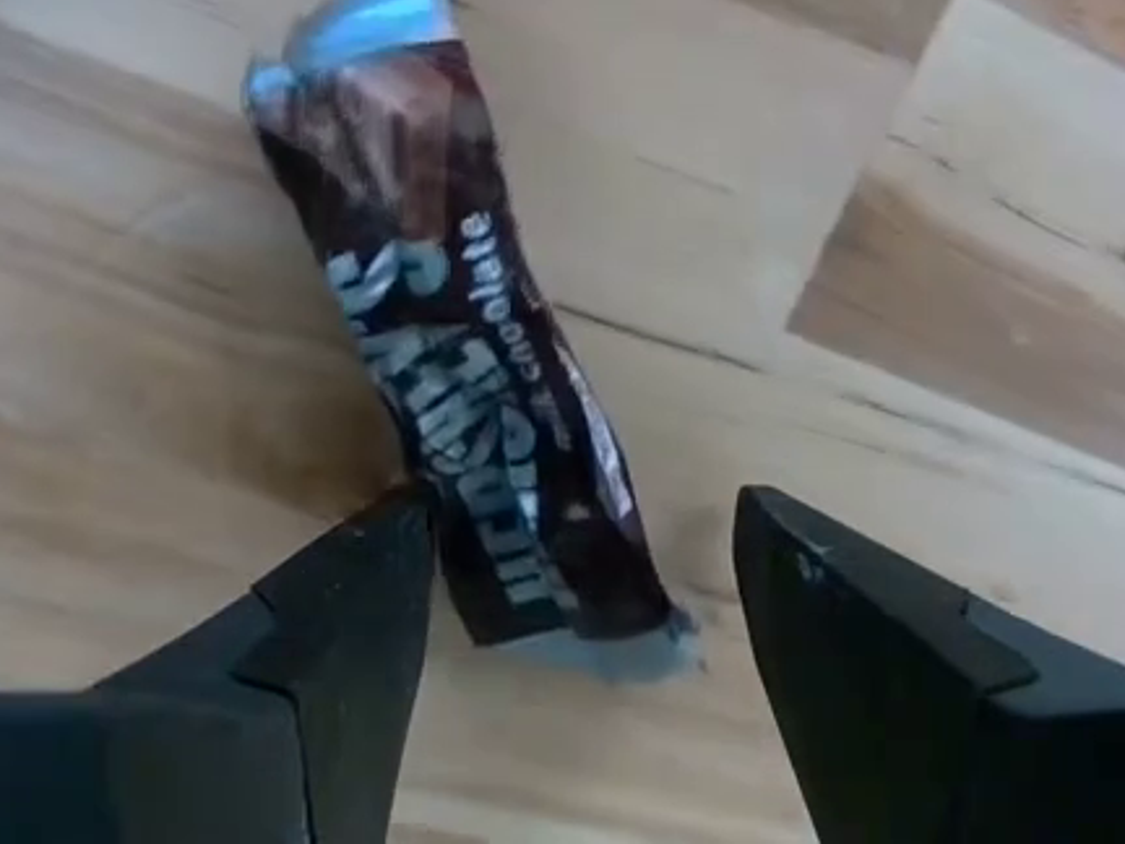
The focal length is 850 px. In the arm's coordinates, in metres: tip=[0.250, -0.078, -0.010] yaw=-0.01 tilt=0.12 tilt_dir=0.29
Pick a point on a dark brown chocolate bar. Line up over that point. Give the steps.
Dark brown chocolate bar: pixel (470, 438)
Where the gripper would land: (594, 529)
Offset right in the image ≈ -0.016 m
Offset up in the image ≈ 0.019 m
Image right, in the arm's axes = (cos(yaw), sin(yaw)) = (cos(-0.01), sin(-0.01)) = (1.000, -0.010)
Image up, in the arm's axes = (-sin(yaw), cos(yaw)) = (0.010, 1.000)
Move = offset right * image right + offset up * image up = -0.016 * (1.000, -0.010) + 0.019 * (0.010, 1.000) = (-0.016, 0.019) m
Goal = tip + move = (0.250, -0.078) + (-0.016, 0.019) = (0.234, -0.059) m
Distance to move = sqrt((-0.016)^2 + 0.019^2) = 0.025 m
Already lined up (within 0.02 m)? 0.025 >= 0.02, so no
